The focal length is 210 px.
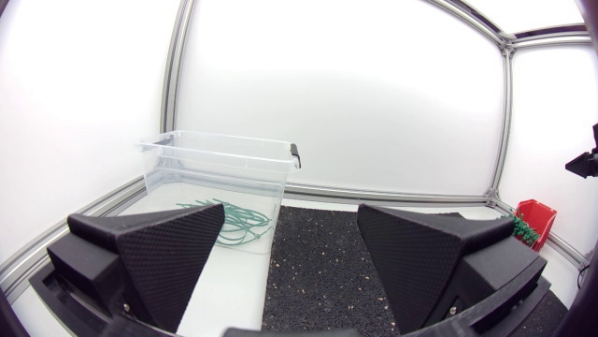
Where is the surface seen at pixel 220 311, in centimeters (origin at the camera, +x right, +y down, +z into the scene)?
(-8.7, 19.8, 20.0)

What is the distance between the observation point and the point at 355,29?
0.547 meters

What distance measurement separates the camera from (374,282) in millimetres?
266

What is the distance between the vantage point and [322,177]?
2.103 ft

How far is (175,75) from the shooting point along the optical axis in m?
0.537

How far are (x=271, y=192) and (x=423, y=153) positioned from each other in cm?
58.2

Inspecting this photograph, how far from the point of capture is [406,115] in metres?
0.600

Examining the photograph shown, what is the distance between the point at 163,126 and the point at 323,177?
520mm

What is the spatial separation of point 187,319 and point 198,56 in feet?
2.135

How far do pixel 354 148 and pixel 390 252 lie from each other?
22.99 inches

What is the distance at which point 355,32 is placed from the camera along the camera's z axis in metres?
0.549

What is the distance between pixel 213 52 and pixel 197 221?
2.051ft

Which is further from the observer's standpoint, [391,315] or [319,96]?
[319,96]

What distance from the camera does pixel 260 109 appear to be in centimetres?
59.9

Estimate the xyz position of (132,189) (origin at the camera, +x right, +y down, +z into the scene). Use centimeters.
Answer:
(-38.0, 8.9, 40.3)

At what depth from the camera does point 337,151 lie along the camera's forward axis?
625mm

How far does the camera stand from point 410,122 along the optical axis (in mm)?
604

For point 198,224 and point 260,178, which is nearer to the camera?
point 198,224

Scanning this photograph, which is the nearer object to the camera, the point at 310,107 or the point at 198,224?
the point at 198,224

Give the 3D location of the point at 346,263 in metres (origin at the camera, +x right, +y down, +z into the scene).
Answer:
(0.095, 0.187, 0.315)

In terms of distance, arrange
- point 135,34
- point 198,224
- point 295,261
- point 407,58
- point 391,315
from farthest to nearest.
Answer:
point 407,58 → point 135,34 → point 295,261 → point 391,315 → point 198,224

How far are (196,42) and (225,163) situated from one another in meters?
0.492

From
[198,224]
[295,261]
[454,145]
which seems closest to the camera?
[198,224]
